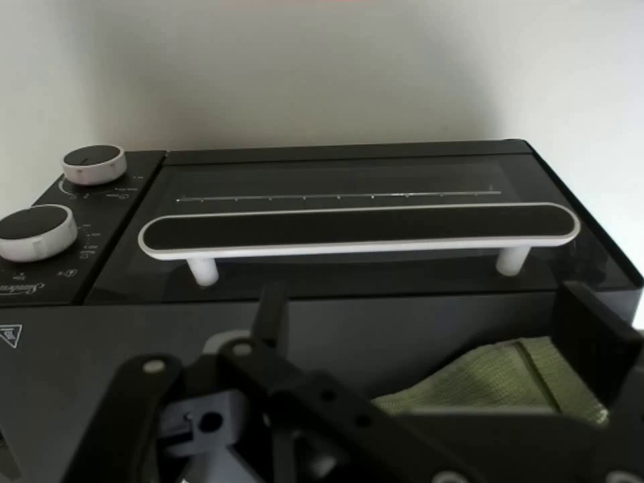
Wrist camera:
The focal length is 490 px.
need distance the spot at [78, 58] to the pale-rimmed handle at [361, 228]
roughly 295 mm
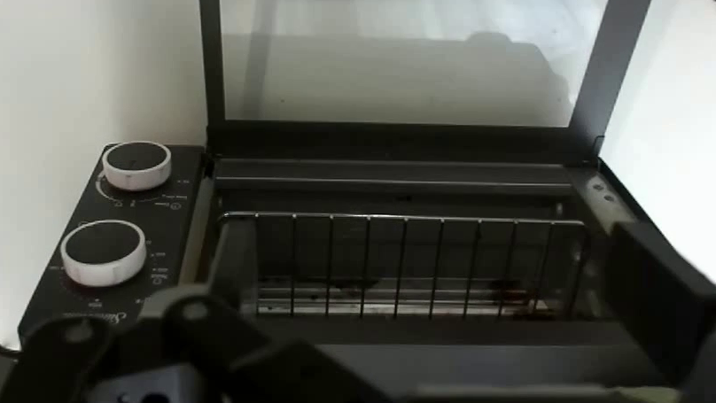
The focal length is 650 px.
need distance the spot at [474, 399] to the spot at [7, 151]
roughly 466 mm
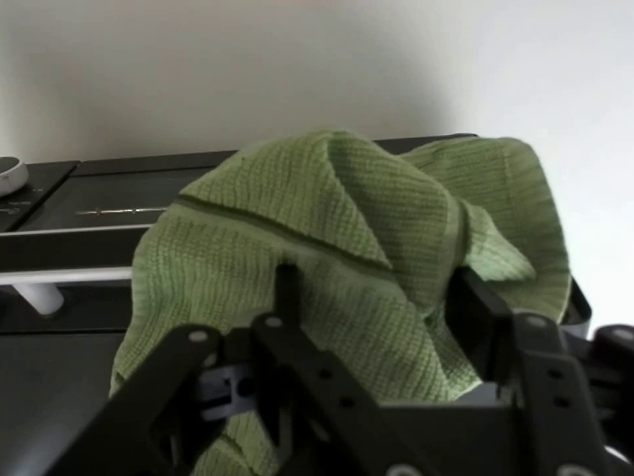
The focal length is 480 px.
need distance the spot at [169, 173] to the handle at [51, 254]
roughly 151 mm
